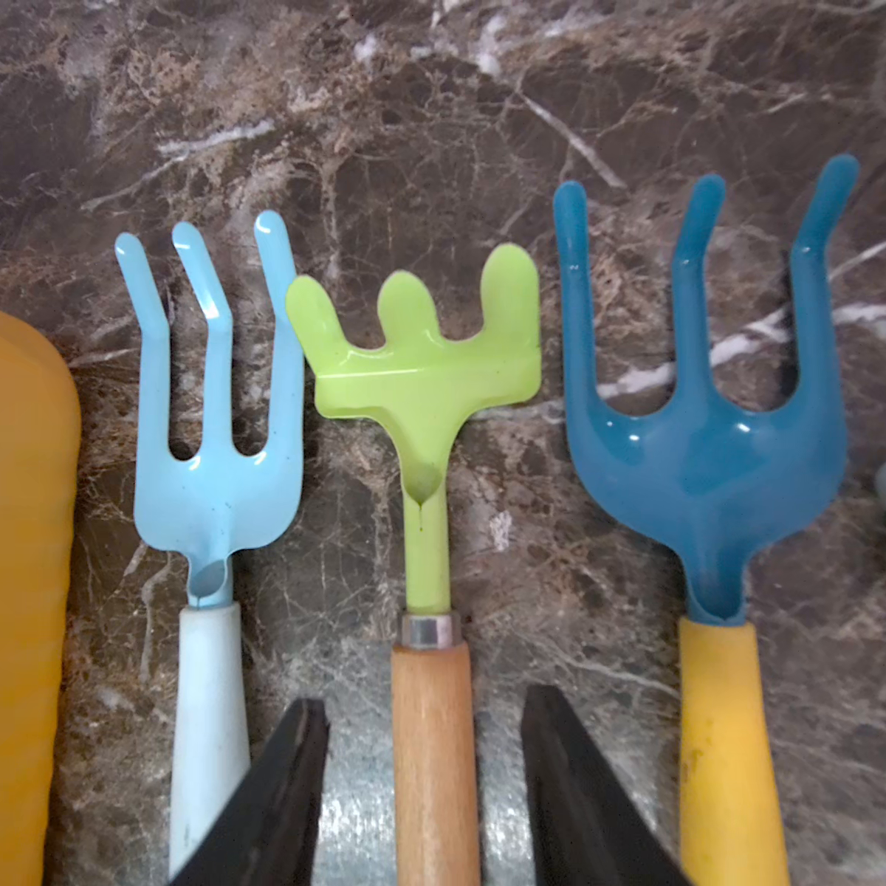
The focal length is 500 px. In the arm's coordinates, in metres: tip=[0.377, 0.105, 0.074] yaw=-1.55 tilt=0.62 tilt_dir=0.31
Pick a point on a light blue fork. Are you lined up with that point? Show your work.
Light blue fork: pixel (217, 503)
Spot straight below the gripper: (443, 665)
Error right in the image ≈ -0.076 m
Error up in the image ≈ 0.041 m
Image right, in the arm's axes = (cos(yaw), sin(yaw)) = (cos(-1.55), sin(-1.55)) = (0.021, -1.000)
Image up, in the arm's axes = (-sin(yaw), cos(yaw)) = (1.000, 0.021)
Move = error right * image right + error up * image up = -0.076 * (0.021, -1.000) + 0.041 * (1.000, 0.021) = (0.039, 0.077) m
Goal = tip + move = (0.377, 0.105) + (0.039, 0.077) = (0.416, 0.182) m
Distance to move = sqrt(0.039^2 + 0.077^2) = 0.086 m
Lined up (within 0.02 m)? 0.086 >= 0.02, so no
